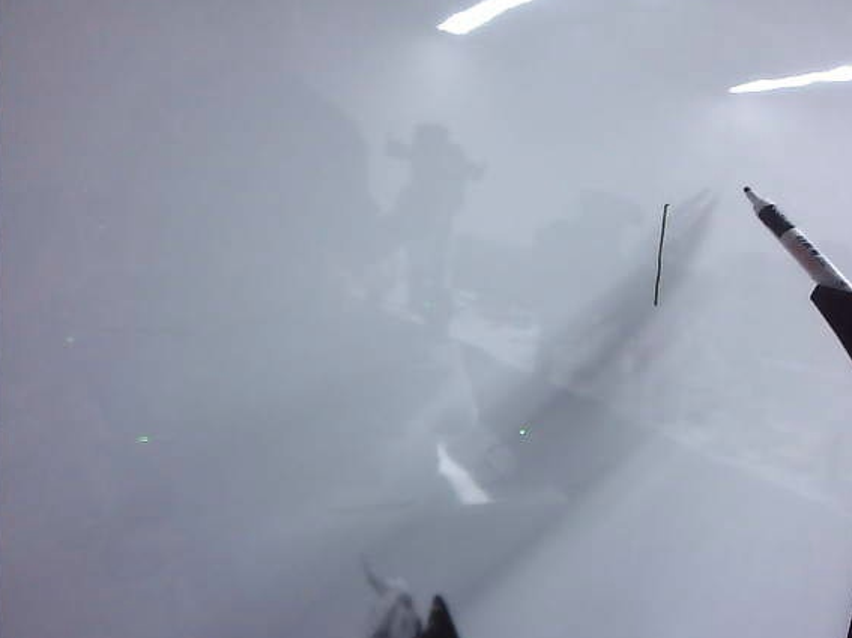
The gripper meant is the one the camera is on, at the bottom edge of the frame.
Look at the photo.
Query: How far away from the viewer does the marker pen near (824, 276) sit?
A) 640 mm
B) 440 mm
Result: B)
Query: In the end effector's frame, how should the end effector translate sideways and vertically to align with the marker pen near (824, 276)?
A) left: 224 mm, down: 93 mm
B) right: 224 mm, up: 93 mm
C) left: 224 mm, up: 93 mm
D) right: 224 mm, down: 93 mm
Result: D)
